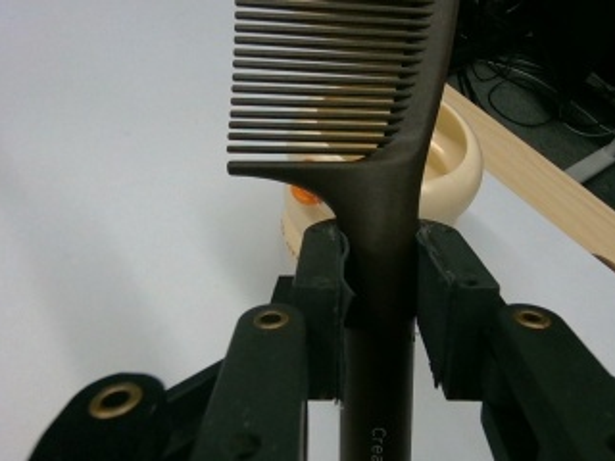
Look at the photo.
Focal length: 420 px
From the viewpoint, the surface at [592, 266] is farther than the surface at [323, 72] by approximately 20.5 centimetres.
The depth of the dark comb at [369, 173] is 7.9 centimetres.
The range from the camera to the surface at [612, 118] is 148.2 centimetres.
